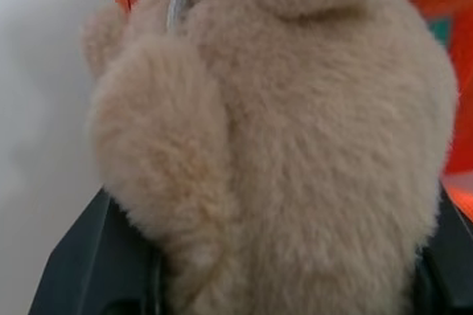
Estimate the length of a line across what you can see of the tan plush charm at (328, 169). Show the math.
True size ≈ 4.5 cm
Opposite edges: (158, 245), (455, 113)
Size in the image = √((455 − 158)² + (245 − 113)²) = 325 px
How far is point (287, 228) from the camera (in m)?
0.062
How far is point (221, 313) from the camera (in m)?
0.064
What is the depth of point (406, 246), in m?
0.065
